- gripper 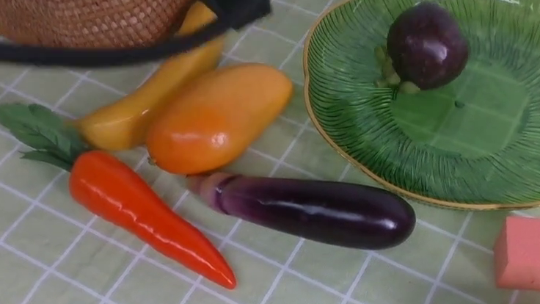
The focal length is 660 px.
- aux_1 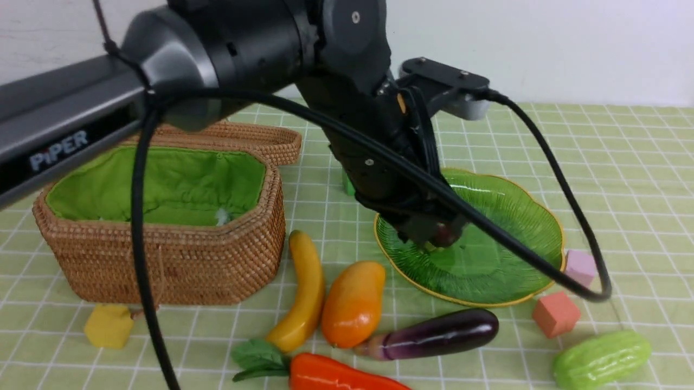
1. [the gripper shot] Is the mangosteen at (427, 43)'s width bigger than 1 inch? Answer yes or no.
Yes.
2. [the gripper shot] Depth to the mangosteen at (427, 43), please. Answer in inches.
~19.0 inches.
